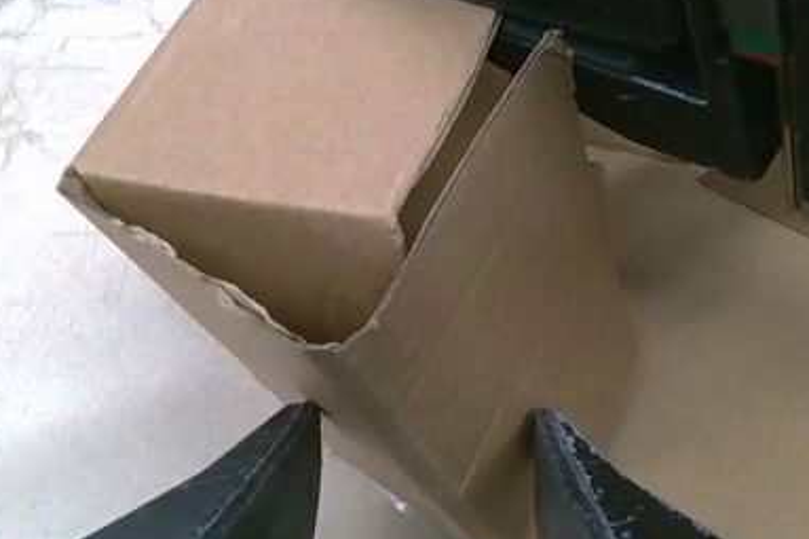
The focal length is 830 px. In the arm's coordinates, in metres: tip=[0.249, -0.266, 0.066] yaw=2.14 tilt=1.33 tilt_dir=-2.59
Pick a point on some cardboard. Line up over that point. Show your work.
Cardboard: pixel (381, 214)
Spot straight below the gripper: (426, 432)
Offset right in the image ≈ -0.008 m
Offset up in the image ≈ 0.012 m
Image right, in the arm's axes = (cos(yaw), sin(yaw)) = (cos(2.14), sin(2.14)) = (-0.539, 0.842)
Image up, in the arm's axes = (-sin(yaw), cos(yaw)) = (-0.842, -0.539)
Move = offset right × image right + offset up × image up = -0.008 × (-0.539, 0.842) + 0.012 × (-0.842, -0.539) = (-0.006, -0.013) m
Target = tip + move = (0.249, -0.266) + (-0.006, -0.013) = (0.243, -0.279) m
Length of the move = √((-0.006)² + (-0.013)²) = 0.014 m
Already lined up (within 0.02 m)? 0.014 < 0.02, so yes
